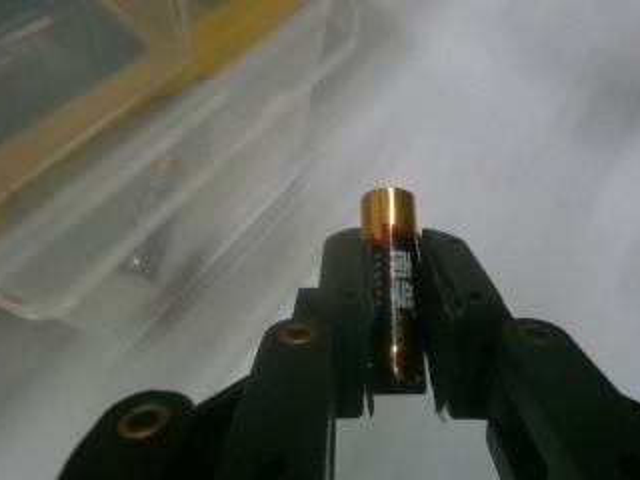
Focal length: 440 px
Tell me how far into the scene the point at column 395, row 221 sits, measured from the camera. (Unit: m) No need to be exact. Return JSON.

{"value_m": 0.09}

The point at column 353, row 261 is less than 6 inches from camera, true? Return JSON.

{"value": true}

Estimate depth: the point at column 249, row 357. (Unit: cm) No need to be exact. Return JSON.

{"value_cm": 18}

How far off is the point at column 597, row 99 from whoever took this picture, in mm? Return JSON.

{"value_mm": 272}

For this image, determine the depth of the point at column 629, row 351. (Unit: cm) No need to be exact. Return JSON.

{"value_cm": 21}

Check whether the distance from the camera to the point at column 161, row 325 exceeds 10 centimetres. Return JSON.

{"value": true}

